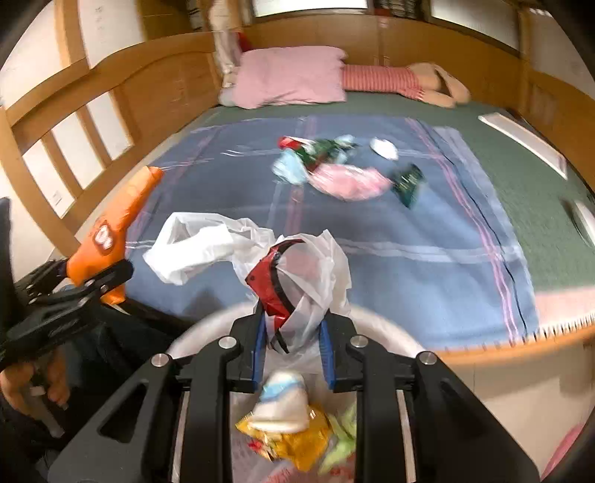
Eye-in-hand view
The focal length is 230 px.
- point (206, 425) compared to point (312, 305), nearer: point (206, 425)
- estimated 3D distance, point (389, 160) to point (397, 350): 42.8 centimeters
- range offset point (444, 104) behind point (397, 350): 58.0 centimeters
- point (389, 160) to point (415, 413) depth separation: 41.1 centimeters
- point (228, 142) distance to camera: 63.5 centimeters
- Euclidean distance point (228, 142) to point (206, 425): 71.2 centimeters
